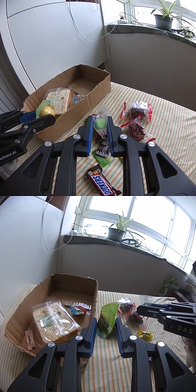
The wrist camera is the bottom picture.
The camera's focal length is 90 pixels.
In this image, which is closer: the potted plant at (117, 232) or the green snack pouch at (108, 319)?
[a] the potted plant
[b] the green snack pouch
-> b
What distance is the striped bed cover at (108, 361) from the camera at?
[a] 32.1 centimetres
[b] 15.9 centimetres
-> b
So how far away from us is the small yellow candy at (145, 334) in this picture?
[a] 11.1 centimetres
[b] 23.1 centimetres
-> b
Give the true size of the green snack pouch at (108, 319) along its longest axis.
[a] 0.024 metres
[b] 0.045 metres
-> b
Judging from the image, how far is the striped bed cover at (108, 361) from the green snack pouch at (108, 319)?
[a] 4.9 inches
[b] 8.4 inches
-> a
